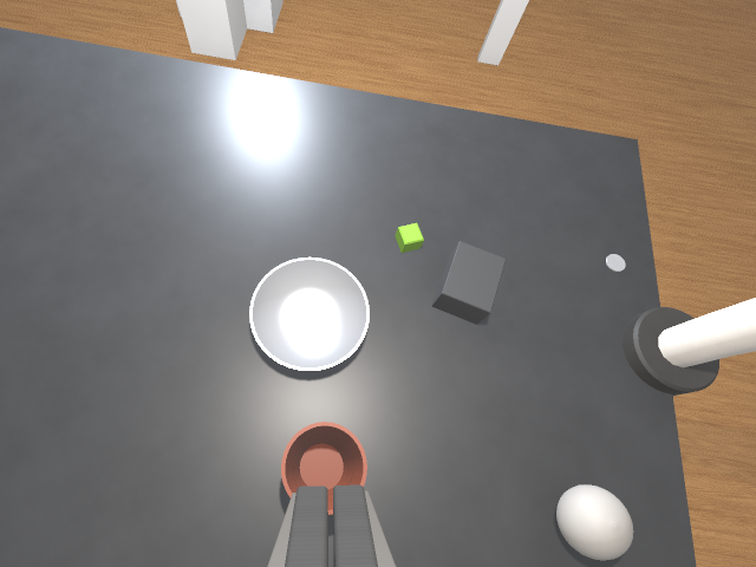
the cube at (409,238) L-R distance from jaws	right 88 millimeters
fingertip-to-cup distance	326 millimeters
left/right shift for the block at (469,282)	right 142 millimeters
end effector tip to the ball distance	358 millimeters
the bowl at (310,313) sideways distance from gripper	left 19 millimeters
